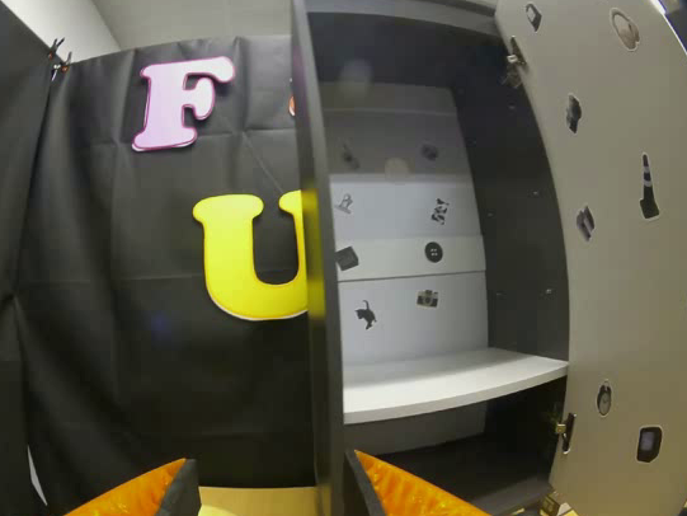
### what's the real distance the point at (29, 333) to the point at (280, 259)
Say it as you would aloud.
Sixty-nine centimetres

### The point at (479, 20) and the point at (280, 259): how much farther off is the second one? Say it as you would aloud.
Thirty centimetres

### Please report how much more distance separates the camera from the point at (340, 197) than from the point at (495, 483). Say it as you would aloud.
Twenty-five centimetres

### What's the camera's distance to the point at (29, 333)? Say it as you would aloud.
Seventy-nine centimetres

### Please compute the straight-line distance between the point at (479, 20) and the point at (340, 197). Say it as you would aloud.
Fifty centimetres

### how far away is the point at (179, 190) from the camera in this shot
Say it as you would aloud.
Ninety-three centimetres

